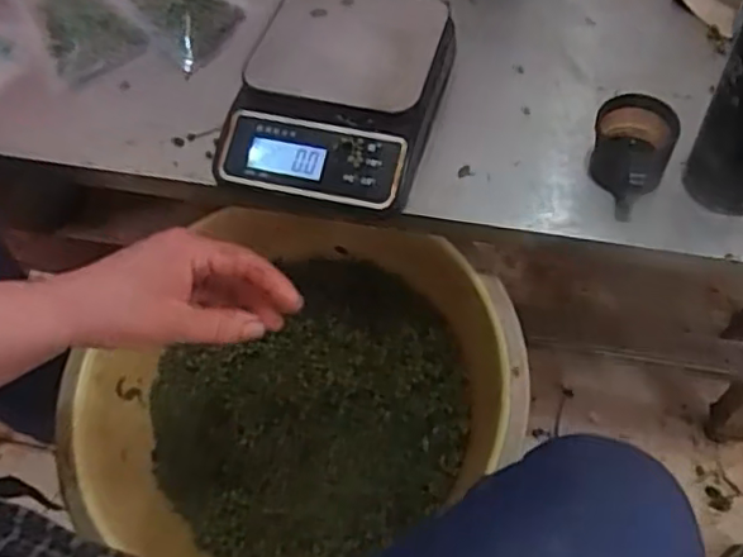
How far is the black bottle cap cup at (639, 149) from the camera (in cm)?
57.4
